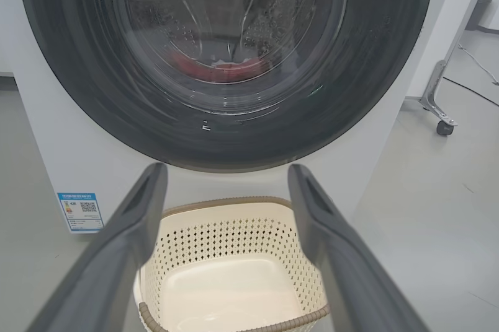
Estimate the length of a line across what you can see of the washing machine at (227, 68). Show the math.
Physical size ~ 56.9 cm
Opposite edges: (12, 68), (413, 68)
Apparent size = 413 - 12 = 401 px
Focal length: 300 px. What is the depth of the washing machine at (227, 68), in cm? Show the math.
Depth = focal length * physical size / apparent size = 300 * 56.9 / 401 = 42.6 cm
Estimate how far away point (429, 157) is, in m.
0.981
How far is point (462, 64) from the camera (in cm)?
183.0
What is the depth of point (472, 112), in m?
1.296
